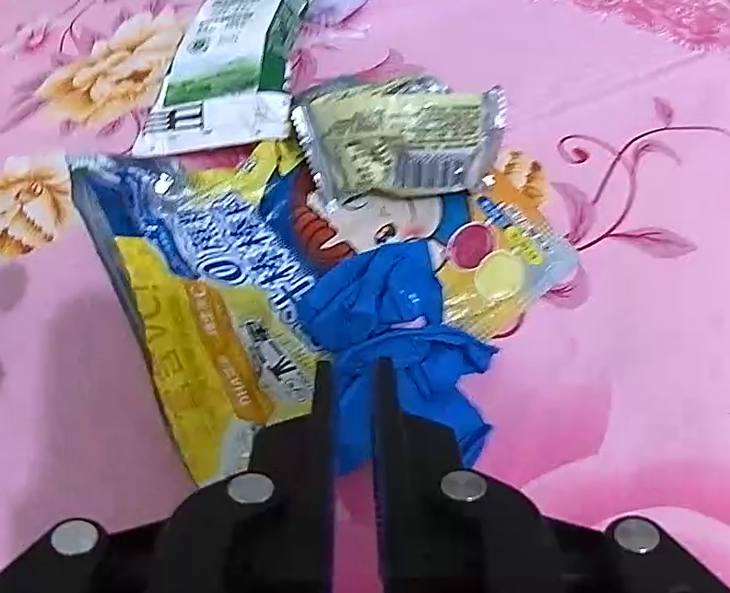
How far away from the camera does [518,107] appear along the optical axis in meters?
0.302

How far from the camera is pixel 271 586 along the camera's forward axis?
0.222 feet

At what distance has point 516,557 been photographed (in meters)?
0.067

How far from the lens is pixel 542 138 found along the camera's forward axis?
0.286 meters

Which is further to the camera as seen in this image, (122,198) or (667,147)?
(667,147)

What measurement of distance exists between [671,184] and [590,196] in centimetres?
5.2

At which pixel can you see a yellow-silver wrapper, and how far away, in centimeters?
(397,141), 22.4 centimeters

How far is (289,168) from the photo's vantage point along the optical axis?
10.39 inches

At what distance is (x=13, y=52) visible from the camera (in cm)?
37.4

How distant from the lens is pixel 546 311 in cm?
22.6

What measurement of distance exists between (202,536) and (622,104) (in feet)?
1.081

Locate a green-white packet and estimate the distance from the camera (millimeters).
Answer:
(231,67), 275 millimeters

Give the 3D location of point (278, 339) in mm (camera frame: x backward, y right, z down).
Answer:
(-216, -33, 17)

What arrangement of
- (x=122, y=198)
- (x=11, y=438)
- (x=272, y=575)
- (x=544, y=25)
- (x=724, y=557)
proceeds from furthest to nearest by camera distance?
(x=544, y=25), (x=122, y=198), (x=11, y=438), (x=724, y=557), (x=272, y=575)

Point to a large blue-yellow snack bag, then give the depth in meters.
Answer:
(204, 316), 0.199 meters

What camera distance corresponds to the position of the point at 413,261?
214 millimetres

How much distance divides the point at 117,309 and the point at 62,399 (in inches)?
1.82

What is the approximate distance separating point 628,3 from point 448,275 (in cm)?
33.7

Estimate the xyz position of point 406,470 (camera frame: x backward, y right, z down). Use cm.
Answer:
(-8.9, 0.7, 2.8)

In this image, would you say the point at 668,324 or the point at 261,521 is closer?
the point at 261,521
